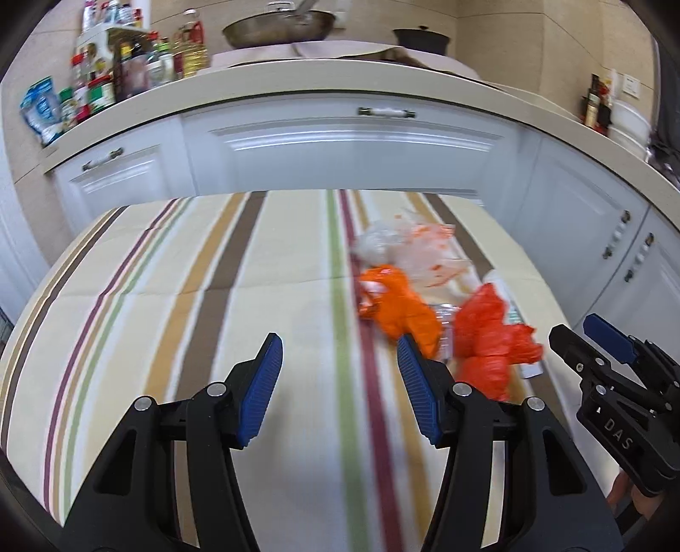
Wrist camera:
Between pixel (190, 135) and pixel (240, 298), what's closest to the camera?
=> pixel (240, 298)
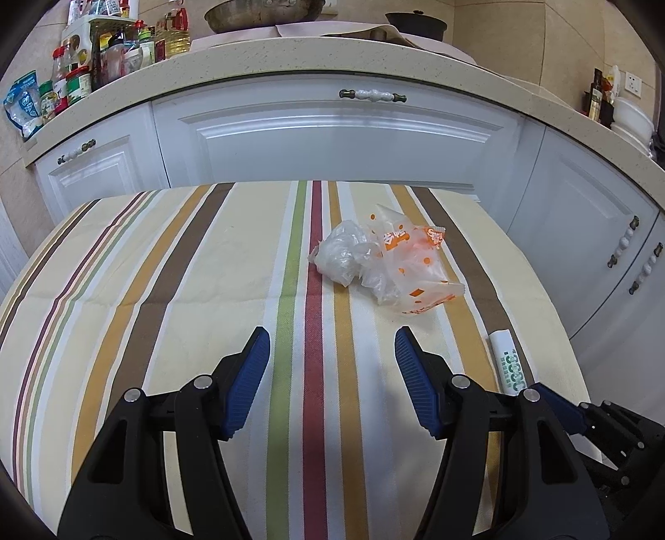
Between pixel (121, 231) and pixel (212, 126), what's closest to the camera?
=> pixel (121, 231)
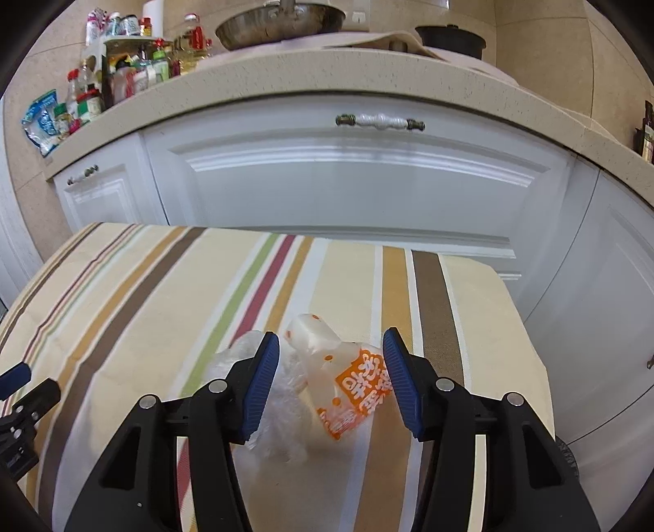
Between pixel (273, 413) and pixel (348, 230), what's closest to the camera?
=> pixel (273, 413)
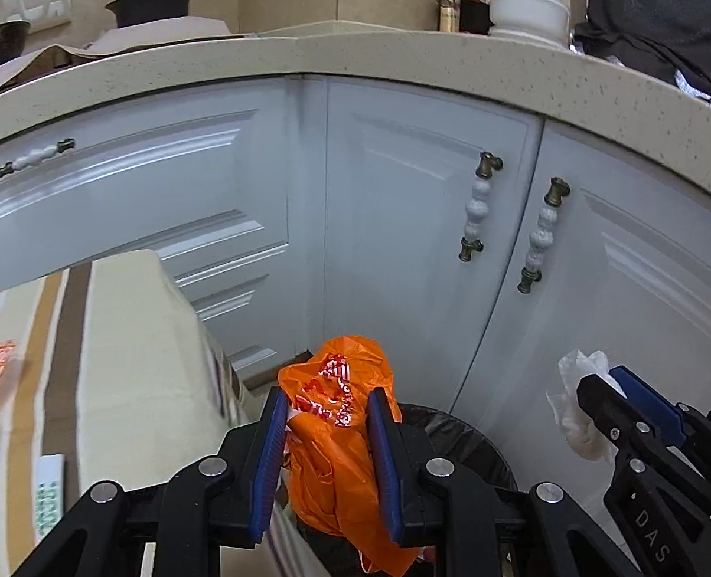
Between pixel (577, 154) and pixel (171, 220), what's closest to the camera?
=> pixel (577, 154)
